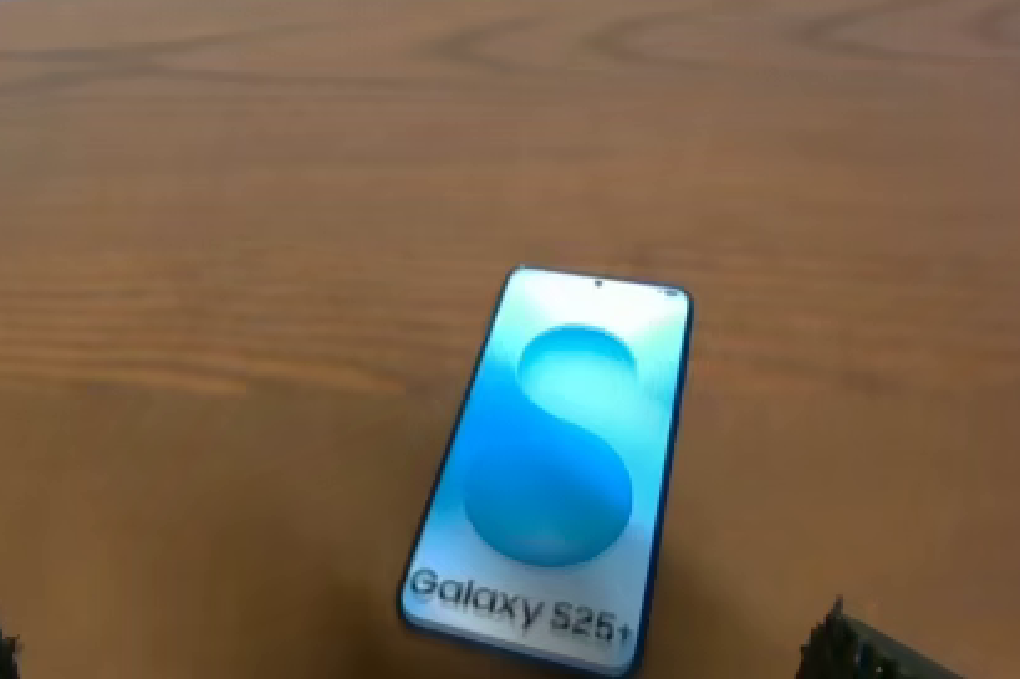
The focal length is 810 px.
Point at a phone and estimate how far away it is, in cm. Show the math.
Position in the image: (531, 568)
Edges: (446, 451), (668, 486)
Span in pixels = √((668 - 446)² + (486 - 451)²) = 225 px
Physical span ≈ 7.4 cm
Depth = focal length · physical span / span in pixels = 810 · 7.4 / 225 = 26.6 cm
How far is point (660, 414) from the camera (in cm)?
28.2
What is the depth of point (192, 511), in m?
0.28
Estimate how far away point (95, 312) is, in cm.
35.2
